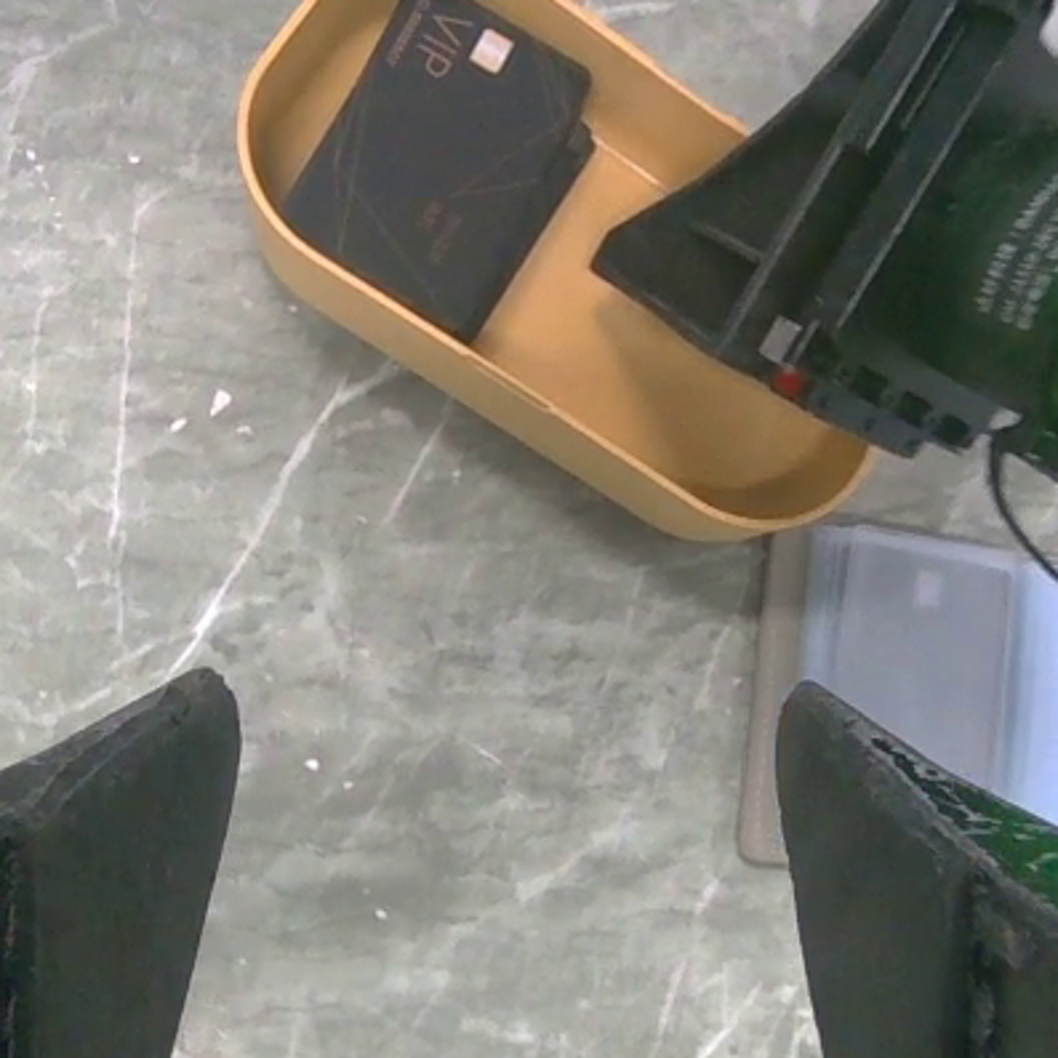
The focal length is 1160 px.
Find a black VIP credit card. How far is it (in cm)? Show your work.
Pixel: (457, 147)
Opposite edges: (347, 98), (550, 221)
Size in the image = √((550 - 347)² + (221 - 98)²) = 237 px
True size ≈ 6.3 cm
Depth = focal length × true size / size in the image = 1160 × 6.3 / 237 = 30.8 cm
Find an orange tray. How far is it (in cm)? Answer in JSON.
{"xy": [699, 451], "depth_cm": 34.7}
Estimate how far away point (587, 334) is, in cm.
34.0
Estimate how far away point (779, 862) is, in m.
0.34
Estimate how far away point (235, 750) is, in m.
0.15
